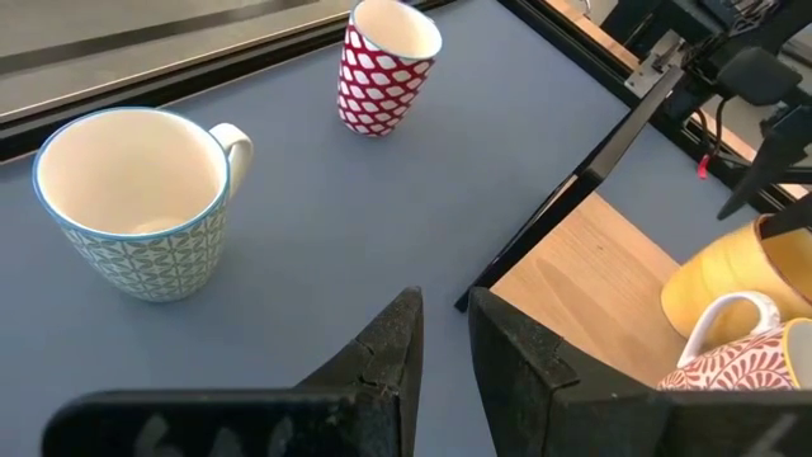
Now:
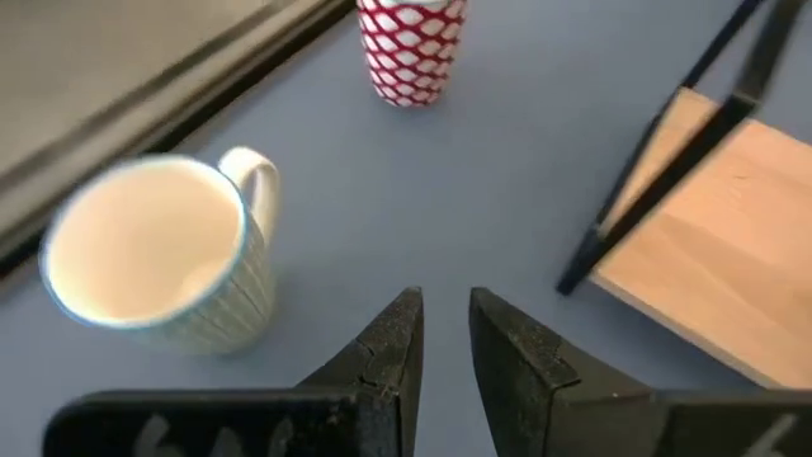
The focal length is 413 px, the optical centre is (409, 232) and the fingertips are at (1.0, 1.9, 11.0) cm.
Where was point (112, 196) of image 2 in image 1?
[105, 125]
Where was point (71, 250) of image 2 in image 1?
[60, 159]
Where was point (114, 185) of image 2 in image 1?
[109, 118]
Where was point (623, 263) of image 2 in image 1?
[508, 288]
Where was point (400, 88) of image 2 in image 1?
[361, 116]
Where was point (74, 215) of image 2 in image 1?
[70, 131]
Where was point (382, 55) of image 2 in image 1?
[354, 85]
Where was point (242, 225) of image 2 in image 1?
[228, 180]
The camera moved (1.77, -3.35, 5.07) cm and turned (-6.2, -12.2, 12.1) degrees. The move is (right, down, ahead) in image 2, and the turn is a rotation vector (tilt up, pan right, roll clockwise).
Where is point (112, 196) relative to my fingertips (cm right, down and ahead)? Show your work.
In image 1: (105, 125)
Lens distortion: small
Without the rotation = (105, 125) rotated by (6.2, 12.2, -12.1) degrees = (200, 144)
Disparity in x = 200 − 112 = 88 px
Pixels from centre = 200 − 409 = -209 px
Depth = (focal length × move right − pixels from centre × move ahead) / disparity = (413 × 1.77 − (-209) × 5.07) / 88 = (731.01 − (-1059.63)) / 88 = 1790.64 / 88 = 20.3 cm
Right of the camera ≈ -14.8 cm
Down from the camera ≈ -1.8 cm
From the fingertips = (right, down, depth) − fingertips = (-14.8, -1.8, 20.3) − (1.0, 1.9, 11.0) = (-15.8, -3.7, 9.3) cm
Is that point where the fingertips would close? no
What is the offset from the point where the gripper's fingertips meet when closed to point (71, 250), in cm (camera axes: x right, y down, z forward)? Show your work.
In image 1: (60, 159)
Lens distortion: small
Without the rotation = (60, 159) rotated by (6.2, 12.2, -12.1) degrees = (175, 183)
Disparity in x = 175 − 71 = 104 px
Pixels from centre = 175 − 409 = -234 px
Depth = (focal length × move right − pixels from centre × move ahead) / disparity = (413 × 1.77 − (-234) × 5.07) / 104 = (731.01 − (-1186.38)) / 104 = 1917.39 / 104 = 18.4 cm
Right of the camera ≈ -15.3 cm
Down from the camera ≈ 0.8 cm
From the fingertips = (right, down, depth) − fingertips = (-15.3, 0.8, 18.4) − (1.0, 1.9, 11.0) = (-16.3, -1.1, 7.4) cm
Is that point where the fingertips would close? no
